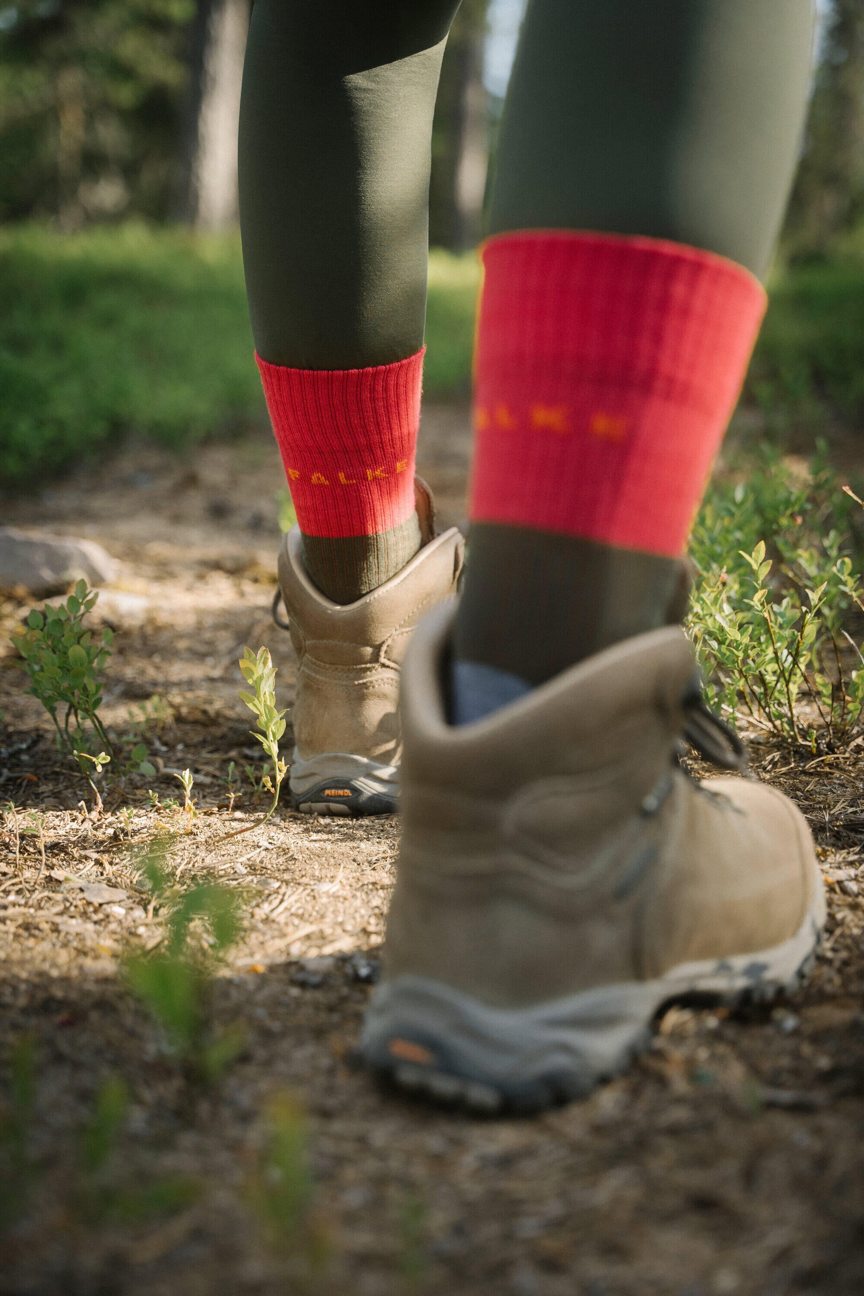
| depth reading for the boot rubber outsole located at [557, 1029] | 0.500 m |
| the boot collar padding located at [548, 713] z-depth | 0.491 m |
| the small green plant located at [188, 972] observed depth | 0.501 m |
